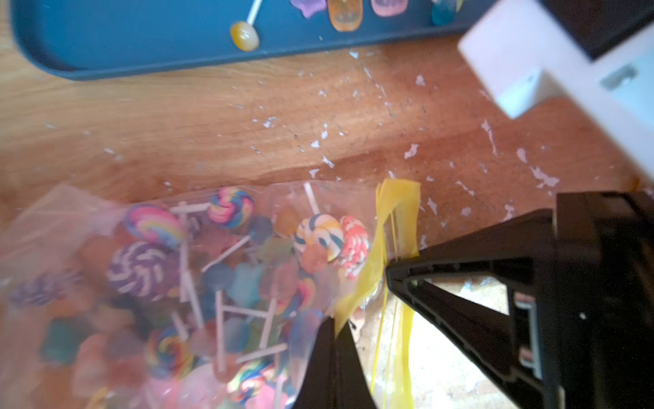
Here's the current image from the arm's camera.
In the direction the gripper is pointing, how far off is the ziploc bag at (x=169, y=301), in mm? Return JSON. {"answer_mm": 20}
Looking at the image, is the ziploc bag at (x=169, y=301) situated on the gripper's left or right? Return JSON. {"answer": "left"}
